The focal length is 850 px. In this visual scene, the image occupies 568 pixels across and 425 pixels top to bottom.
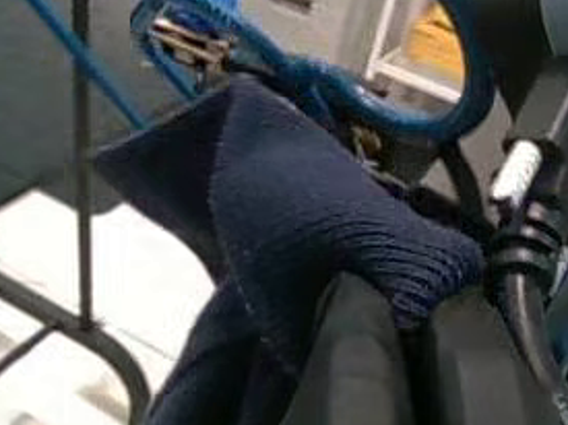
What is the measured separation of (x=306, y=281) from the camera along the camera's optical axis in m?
0.097

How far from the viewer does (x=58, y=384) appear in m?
1.101

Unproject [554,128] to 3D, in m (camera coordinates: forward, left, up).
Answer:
(0.114, -0.038, 0.012)

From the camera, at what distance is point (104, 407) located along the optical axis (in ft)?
3.558

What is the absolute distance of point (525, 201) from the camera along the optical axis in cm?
11.2

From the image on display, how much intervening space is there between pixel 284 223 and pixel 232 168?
0.017m

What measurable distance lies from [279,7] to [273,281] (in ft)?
5.529

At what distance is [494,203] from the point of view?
116 millimetres

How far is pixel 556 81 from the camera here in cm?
12.2

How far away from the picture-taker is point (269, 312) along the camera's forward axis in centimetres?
10.1

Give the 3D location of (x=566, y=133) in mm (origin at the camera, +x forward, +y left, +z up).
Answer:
(115, -40, 11)

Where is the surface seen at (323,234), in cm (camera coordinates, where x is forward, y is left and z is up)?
(9.7, -0.5, -0.2)

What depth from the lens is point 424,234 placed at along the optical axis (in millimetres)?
94

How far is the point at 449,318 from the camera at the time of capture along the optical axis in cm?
8.2
